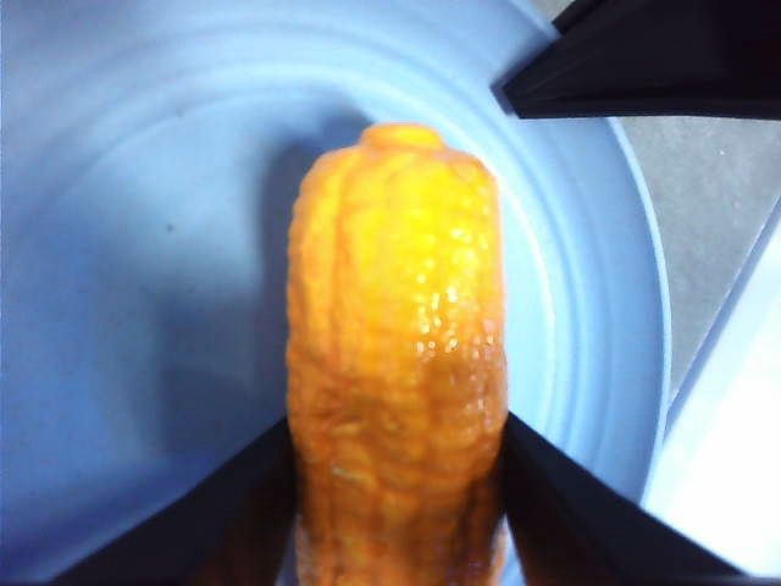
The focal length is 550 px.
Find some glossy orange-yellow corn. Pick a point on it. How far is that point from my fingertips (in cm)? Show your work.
Where the fingertips would meet: at (404, 426), depth ≈ 12.3 cm
Glossy orange-yellow corn: at (397, 387), depth ≈ 10.5 cm
Forward = object depth - fingertip depth = 10.5 - 12.3 = -1.8 cm
Right of the fingertips ≈ -0.1 cm
Down from the fingertips ≈ -1.2 cm
Straight-line distance = sqrt(forward^2 + right^2 + down^2) = sqrt((-1.8)^2 + (-0.1)^2 + (-1.2)^2) = 2.2 cm
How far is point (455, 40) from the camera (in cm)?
15.1
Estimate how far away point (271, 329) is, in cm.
14.2
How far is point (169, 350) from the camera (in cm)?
12.5
